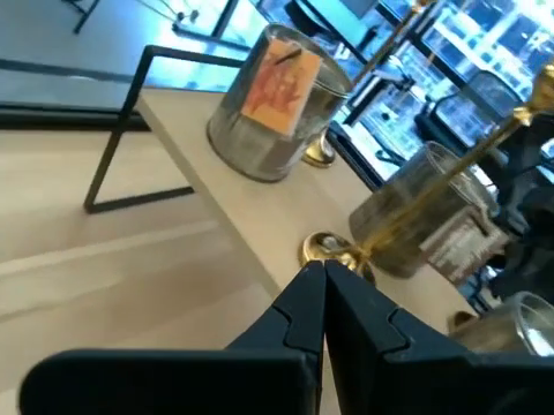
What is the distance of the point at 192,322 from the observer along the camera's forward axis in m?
0.350

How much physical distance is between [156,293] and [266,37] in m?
0.242

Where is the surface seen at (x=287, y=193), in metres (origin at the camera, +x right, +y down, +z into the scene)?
(0.009, -0.012, 0.308)

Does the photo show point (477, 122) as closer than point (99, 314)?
No

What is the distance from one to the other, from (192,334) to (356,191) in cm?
21.1

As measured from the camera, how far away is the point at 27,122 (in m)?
0.392

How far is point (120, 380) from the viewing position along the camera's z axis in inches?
1.41

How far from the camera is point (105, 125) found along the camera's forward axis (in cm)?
44.9

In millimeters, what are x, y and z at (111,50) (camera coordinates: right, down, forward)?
(-905, -861, 2059)

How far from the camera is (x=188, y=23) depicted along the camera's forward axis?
280.3cm

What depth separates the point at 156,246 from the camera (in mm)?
384

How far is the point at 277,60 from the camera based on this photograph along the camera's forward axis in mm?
232

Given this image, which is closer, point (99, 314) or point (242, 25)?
point (99, 314)

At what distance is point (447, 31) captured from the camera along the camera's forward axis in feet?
10.429

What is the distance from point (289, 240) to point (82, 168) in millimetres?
254

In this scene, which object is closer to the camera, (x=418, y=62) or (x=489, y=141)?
(x=489, y=141)

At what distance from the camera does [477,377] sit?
0.034 metres

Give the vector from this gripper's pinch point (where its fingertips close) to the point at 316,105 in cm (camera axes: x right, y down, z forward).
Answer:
(1.4, -8.8, 14.1)

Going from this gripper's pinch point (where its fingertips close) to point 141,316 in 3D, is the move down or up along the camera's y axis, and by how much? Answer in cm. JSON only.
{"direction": "down", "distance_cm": 7.5}

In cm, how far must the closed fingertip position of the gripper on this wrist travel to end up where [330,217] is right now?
21.6

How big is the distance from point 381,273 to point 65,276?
26.2 cm

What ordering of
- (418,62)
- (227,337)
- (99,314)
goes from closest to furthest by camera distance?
1. (99,314)
2. (227,337)
3. (418,62)

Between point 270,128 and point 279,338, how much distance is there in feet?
0.684

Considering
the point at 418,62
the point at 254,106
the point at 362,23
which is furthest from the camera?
the point at 418,62

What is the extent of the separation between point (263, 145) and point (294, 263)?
0.280 feet

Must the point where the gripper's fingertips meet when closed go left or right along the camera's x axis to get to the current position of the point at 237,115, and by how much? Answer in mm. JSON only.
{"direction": "left", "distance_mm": 41}

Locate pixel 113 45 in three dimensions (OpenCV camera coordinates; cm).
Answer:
(-90.9, -90.3, 209.9)
